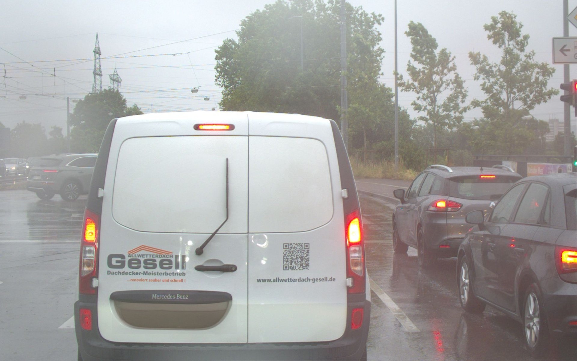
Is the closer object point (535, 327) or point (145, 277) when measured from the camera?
point (145, 277)

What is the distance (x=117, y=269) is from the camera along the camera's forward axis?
19.0 feet

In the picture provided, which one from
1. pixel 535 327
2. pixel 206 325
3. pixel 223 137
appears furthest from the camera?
pixel 535 327

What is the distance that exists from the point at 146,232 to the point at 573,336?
3292mm

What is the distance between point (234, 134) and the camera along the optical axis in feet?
19.1

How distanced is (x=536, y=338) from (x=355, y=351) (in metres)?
2.04

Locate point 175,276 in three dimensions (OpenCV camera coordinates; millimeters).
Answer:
(-619, 553, 5748)

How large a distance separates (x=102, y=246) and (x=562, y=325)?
3448mm

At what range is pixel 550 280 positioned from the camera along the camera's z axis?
738cm

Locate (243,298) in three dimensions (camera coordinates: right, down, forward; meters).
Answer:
(-0.24, 0.67, 5.75)

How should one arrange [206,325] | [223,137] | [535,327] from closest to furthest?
1. [206,325]
2. [223,137]
3. [535,327]

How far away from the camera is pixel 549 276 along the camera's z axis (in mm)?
7468

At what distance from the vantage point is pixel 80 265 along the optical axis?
5838 mm

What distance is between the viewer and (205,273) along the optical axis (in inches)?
227

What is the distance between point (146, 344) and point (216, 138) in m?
1.35

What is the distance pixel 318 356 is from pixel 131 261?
1.17 metres

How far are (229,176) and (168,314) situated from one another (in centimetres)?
83

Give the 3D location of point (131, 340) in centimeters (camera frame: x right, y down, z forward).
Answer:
(-87, 91, 576)

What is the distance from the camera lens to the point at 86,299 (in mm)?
5758

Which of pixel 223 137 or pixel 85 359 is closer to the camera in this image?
pixel 85 359

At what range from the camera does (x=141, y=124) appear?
19.2 feet

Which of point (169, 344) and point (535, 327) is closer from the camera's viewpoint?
point (169, 344)

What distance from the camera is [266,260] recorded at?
228 inches
